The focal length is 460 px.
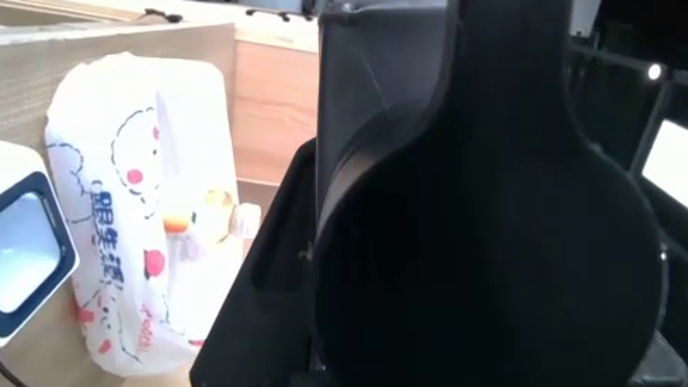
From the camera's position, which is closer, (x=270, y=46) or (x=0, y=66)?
(x=0, y=66)

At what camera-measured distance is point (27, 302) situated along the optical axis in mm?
321

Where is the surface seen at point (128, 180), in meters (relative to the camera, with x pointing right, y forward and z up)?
(-0.194, 0.422, 0.013)

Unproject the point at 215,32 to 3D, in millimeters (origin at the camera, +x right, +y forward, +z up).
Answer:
(-217, 778, 275)

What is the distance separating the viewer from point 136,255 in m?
0.441

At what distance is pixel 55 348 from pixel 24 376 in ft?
0.149

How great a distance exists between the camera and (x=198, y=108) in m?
0.525

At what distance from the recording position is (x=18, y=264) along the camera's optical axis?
1.015 ft

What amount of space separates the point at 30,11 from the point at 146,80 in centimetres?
64.5

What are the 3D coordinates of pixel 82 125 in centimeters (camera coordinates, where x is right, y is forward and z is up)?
(-22.8, 40.5, 6.0)

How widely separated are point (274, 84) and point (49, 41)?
0.572 metres

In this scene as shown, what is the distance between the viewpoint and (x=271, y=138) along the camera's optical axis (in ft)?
3.173

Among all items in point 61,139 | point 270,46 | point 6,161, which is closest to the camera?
point 6,161

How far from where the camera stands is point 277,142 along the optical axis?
96.9cm

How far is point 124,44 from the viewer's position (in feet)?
1.596

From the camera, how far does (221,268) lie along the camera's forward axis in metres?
0.573

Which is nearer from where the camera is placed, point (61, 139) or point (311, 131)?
point (61, 139)

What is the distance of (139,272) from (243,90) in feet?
1.860

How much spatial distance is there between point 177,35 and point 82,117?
26.5cm

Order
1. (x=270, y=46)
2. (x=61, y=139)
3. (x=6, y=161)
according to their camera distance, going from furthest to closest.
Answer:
(x=270, y=46) → (x=61, y=139) → (x=6, y=161)

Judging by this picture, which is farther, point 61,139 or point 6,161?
point 61,139

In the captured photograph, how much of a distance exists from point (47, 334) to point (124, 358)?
0.259ft

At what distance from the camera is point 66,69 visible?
404mm
